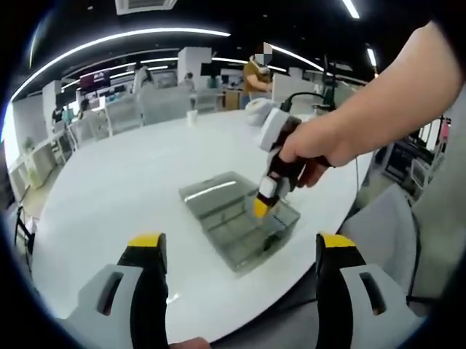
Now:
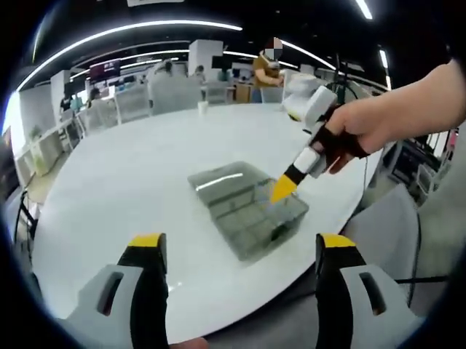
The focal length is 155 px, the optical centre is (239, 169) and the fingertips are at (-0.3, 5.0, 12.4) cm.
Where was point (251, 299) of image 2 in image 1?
[247, 309]
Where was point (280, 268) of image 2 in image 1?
[274, 277]
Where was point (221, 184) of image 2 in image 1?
[211, 194]
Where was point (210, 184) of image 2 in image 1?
[198, 194]
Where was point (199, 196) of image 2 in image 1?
[190, 208]
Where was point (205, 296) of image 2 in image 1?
[202, 307]
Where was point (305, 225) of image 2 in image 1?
[297, 232]
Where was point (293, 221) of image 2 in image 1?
[285, 230]
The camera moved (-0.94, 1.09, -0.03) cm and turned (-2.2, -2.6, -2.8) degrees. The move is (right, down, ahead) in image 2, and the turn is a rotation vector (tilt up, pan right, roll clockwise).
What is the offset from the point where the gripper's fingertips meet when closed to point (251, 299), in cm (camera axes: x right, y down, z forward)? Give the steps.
Same point in image 1: (247, 309)
Lens distortion: too large to triangulate
Depth by eye ≈ 16.9 cm
Right of the camera ≈ 1.8 cm
Down from the camera ≈ 19.6 cm
From the fingertips = (right, down, depth) - fingertips = (1.8, 19.6, 16.9) - (-0.3, 5.0, 12.4) = (2.1, 14.6, 4.5) cm
Is that point where the fingertips would close? no
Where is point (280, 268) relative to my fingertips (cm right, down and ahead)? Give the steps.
Same point in image 1: (274, 277)
Lens distortion: too large to triangulate
Depth by eye ≈ 21.5 cm
Right of the camera ≈ 6.9 cm
Down from the camera ≈ 16.8 cm
From the fingertips = (right, down, depth) - fingertips = (6.9, 16.8, 21.5) - (-0.3, 5.0, 12.4) = (7.2, 11.8, 9.1) cm
Is that point where the fingertips would close? no
